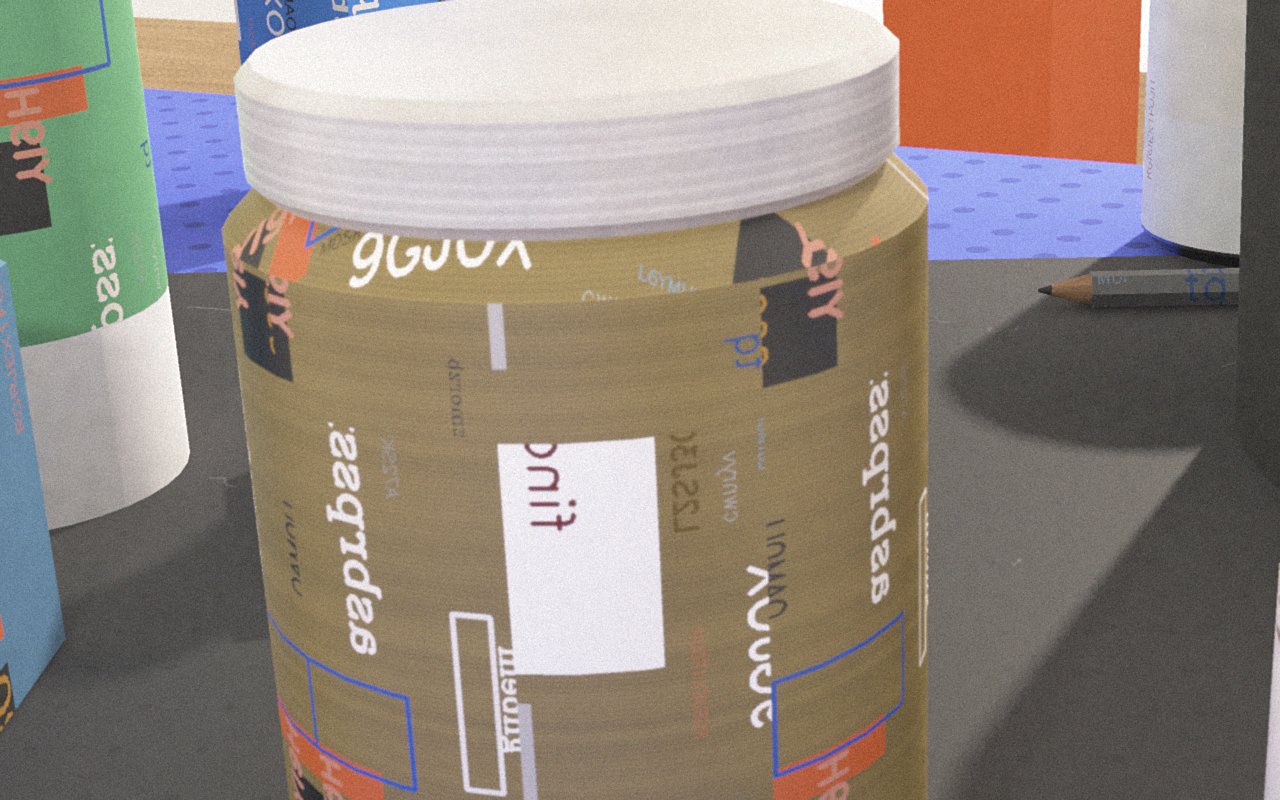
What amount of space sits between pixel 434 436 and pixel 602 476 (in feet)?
0.06

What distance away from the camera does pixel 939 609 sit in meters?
0.37

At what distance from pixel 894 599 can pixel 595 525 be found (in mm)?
44

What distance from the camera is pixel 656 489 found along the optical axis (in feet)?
0.71

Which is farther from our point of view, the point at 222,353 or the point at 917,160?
the point at 917,160

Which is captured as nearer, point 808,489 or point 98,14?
point 808,489

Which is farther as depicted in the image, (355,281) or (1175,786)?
(1175,786)

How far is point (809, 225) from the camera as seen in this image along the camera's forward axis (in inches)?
8.65

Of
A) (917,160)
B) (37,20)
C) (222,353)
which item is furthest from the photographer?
(917,160)

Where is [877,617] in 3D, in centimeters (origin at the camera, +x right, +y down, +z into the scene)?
(2.8, 2.6, 23.9)

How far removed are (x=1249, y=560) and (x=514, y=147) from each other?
0.22 m

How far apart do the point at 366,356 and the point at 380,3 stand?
17.29 inches

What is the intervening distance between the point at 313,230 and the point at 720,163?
0.05 meters

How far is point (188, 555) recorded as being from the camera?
1.338ft

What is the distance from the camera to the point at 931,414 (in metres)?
0.46

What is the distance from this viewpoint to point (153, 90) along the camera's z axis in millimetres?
894

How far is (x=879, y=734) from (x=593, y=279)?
71 mm

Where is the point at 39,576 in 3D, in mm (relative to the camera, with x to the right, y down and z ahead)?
(-106, 31, 360)

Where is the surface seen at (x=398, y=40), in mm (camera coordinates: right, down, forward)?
(-29, -43, 245)

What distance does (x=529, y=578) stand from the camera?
220 mm

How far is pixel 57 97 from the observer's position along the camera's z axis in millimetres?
402

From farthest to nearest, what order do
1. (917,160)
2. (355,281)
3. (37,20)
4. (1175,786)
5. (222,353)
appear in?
(917,160)
(222,353)
(37,20)
(1175,786)
(355,281)

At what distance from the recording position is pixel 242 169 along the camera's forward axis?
73.8 cm
